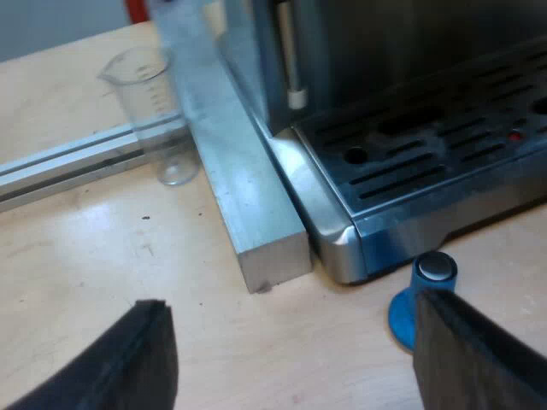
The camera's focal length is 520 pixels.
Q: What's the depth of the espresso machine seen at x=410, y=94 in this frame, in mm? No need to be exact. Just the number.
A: 431
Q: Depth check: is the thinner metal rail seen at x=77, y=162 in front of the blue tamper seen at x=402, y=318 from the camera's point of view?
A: No.
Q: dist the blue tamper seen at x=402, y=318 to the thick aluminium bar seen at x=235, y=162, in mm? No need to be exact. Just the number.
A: 174
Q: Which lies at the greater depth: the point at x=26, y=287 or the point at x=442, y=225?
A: point at x=26, y=287
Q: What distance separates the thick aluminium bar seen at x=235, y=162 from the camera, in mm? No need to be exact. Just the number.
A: 413
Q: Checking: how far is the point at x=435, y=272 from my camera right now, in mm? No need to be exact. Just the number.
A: 301
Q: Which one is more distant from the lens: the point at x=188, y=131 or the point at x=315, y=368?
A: point at x=188, y=131
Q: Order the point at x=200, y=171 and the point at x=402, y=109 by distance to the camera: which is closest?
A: point at x=402, y=109
